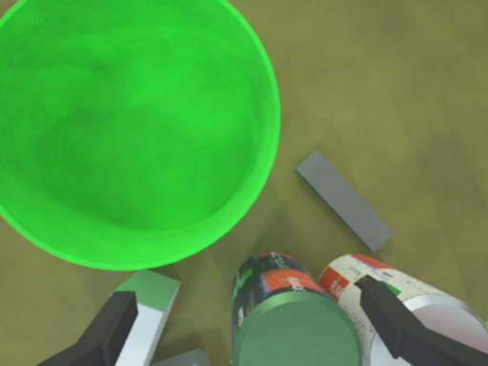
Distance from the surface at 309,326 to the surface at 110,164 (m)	0.210 m
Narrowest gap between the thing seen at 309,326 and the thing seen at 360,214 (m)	0.057 m
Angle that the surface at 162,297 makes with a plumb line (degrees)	0°
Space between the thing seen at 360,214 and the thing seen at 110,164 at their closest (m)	0.039 m
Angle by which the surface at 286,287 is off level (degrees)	89°
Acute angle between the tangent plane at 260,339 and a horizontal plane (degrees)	0°
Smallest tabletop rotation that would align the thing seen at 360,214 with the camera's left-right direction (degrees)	47°
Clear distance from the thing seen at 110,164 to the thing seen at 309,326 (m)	0.042 m
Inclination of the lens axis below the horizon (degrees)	87°
